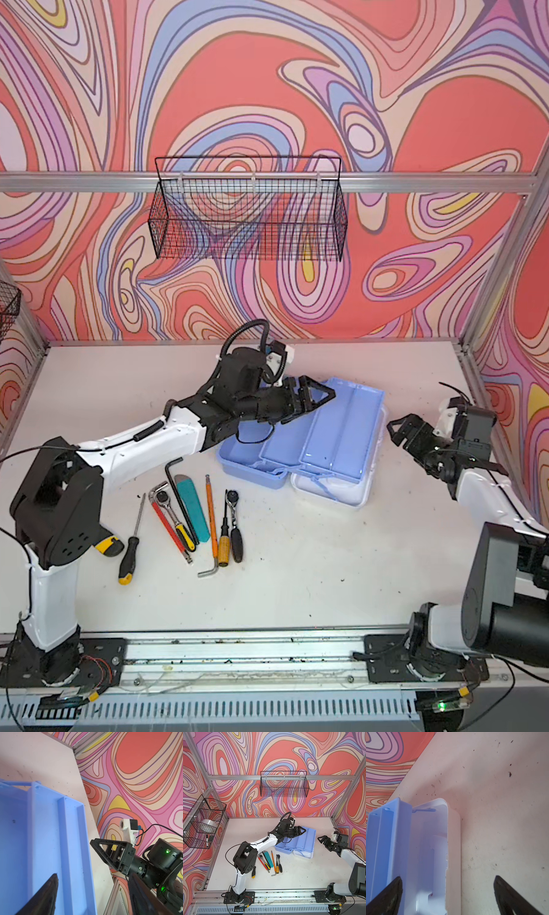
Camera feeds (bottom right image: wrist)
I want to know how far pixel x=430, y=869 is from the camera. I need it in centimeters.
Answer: roughly 24.3 cm
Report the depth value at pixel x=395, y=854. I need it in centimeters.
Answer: roughly 13.9 cm
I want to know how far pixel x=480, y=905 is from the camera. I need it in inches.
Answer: roughly 6.9 in
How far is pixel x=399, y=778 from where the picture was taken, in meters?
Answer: roughly 0.442 m
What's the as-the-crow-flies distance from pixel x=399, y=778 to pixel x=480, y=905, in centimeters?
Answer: roughly 51.7 cm
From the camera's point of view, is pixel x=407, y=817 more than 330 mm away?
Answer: no
